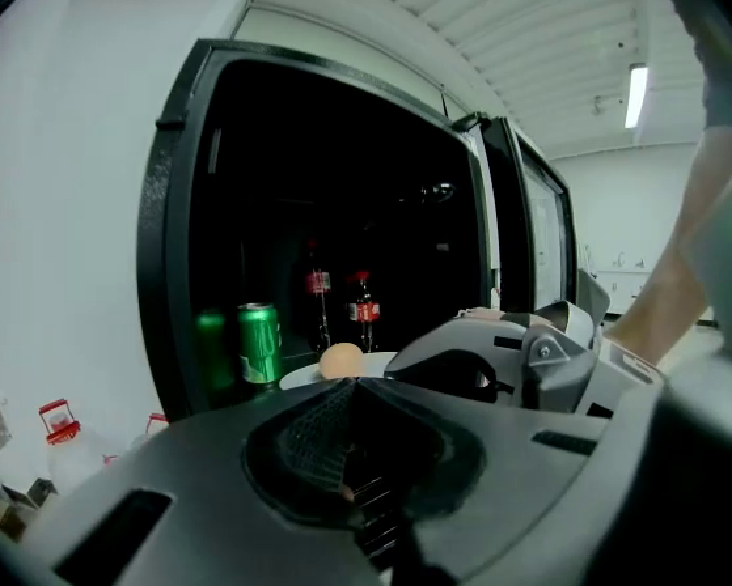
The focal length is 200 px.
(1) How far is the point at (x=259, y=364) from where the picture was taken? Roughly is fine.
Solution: 10 inches
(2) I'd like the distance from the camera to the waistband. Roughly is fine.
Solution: no waistband in view
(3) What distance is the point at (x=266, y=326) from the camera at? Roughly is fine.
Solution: 10 inches
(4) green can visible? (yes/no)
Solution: yes
